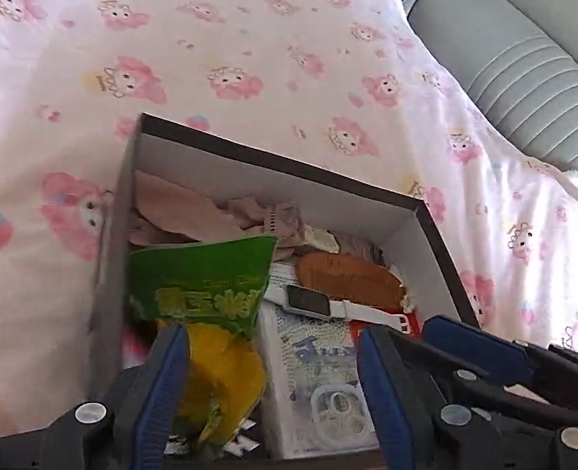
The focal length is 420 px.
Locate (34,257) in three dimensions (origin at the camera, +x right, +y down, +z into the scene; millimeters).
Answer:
(-185, 17, 267)

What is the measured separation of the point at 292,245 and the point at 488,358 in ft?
0.732

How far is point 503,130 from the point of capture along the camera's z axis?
0.927m

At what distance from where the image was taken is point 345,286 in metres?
0.381

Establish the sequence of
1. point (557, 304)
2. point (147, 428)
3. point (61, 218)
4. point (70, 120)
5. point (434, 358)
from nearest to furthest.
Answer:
1. point (147, 428)
2. point (434, 358)
3. point (61, 218)
4. point (70, 120)
5. point (557, 304)

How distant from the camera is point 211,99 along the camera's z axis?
0.496 meters

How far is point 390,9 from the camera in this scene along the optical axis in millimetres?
986

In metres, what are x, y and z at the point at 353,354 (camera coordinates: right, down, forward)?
(0.055, 0.101, 0.344)

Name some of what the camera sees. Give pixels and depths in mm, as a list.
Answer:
- grey padded headboard (566, 81): 817 mm

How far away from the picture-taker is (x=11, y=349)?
0.220 m

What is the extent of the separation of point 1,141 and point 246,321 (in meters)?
0.266

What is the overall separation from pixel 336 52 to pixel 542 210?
467 millimetres

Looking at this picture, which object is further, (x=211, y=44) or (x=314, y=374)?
(x=211, y=44)

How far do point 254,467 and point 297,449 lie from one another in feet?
0.313

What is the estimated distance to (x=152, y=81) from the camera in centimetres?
45.6

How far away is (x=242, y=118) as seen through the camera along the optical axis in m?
0.503

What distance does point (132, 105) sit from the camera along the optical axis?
0.413 metres

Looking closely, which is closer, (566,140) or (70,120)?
(70,120)
